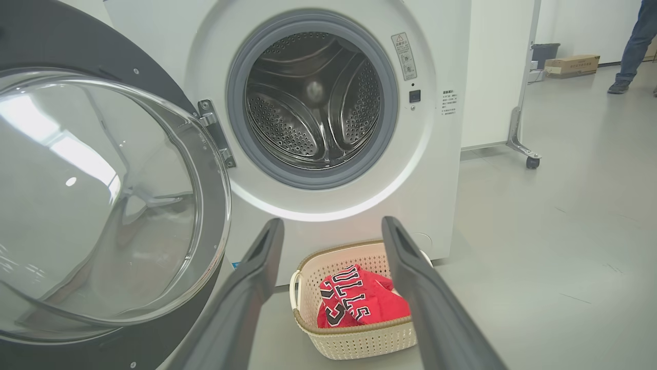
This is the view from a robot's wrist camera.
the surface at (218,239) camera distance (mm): 394
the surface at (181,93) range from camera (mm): 407
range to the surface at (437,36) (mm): 428
